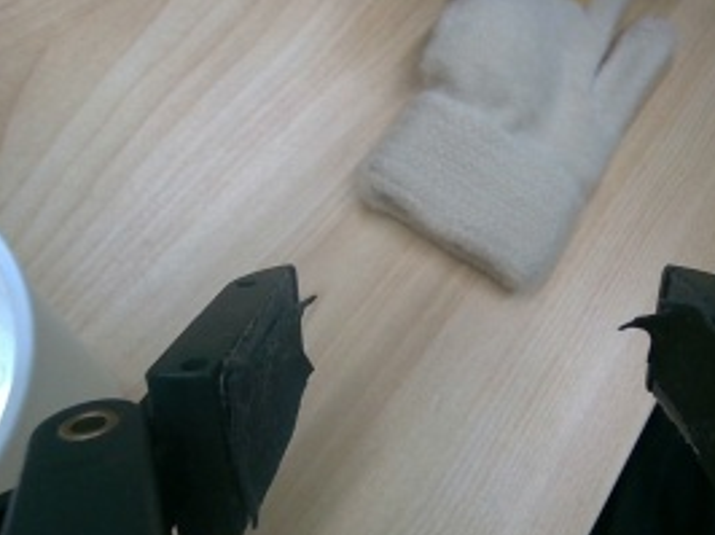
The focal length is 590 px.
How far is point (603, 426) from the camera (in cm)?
21.7
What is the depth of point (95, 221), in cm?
19.5
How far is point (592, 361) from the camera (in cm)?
22.4
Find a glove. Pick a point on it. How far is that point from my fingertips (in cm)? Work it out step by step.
Where the fingertips would meet: pixel (464, 292), depth ≈ 10.8 cm
Glove: pixel (482, 168), depth ≈ 22.3 cm
Ahead = object depth - fingertip depth = 22.3 - 10.8 = 11.5 cm
Right of the fingertips ≈ 1.2 cm
Down from the fingertips ≈ -5.2 cm
Straight-line distance = √(ahead² + right² + down²) = √(11.5² + 1.2² + (-5.2)²) = 12.7 cm
